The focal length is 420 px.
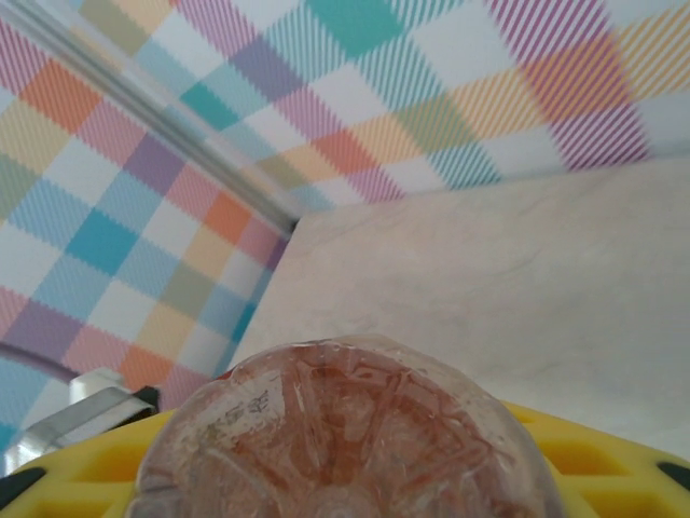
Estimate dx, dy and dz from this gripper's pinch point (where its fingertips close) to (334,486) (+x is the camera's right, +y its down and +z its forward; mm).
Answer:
(-2, -3, -33)

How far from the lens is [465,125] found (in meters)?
0.545

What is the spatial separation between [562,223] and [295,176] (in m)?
0.480

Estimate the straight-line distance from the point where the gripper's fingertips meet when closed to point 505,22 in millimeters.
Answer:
446

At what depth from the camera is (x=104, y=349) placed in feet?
2.352

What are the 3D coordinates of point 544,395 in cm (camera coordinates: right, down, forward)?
(20.2, 13.3, 41.5)

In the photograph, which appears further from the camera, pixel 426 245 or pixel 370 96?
pixel 426 245

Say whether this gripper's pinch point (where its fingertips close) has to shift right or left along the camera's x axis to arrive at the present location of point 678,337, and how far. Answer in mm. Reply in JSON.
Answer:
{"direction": "right", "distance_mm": 296}

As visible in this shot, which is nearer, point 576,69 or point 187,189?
point 576,69

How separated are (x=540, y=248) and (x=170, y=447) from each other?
20.38 inches

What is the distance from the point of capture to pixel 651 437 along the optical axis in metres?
0.345

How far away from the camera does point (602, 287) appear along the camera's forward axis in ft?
1.423

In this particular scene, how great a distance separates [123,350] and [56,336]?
0.106 m

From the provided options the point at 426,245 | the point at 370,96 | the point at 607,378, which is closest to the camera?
the point at 607,378

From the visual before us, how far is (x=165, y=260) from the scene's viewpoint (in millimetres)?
796

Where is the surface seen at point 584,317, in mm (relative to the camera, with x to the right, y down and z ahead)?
(250, 59, 429)

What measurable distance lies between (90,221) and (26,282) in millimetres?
132

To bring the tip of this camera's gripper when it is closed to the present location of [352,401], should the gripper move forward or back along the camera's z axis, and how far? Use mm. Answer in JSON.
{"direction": "back", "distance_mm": 27}

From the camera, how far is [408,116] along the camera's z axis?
568mm

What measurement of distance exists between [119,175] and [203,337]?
340 millimetres

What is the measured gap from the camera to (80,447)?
6.8 centimetres

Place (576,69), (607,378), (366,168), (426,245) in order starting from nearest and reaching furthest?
1. (607,378)
2. (576,69)
3. (426,245)
4. (366,168)

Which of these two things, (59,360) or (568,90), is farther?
(59,360)

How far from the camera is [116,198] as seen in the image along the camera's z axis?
2.424ft

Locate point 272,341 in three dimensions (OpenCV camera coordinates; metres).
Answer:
(-0.121, 0.145, 0.757)

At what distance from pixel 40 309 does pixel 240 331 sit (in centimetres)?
36.5

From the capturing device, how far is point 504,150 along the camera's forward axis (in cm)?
55.7
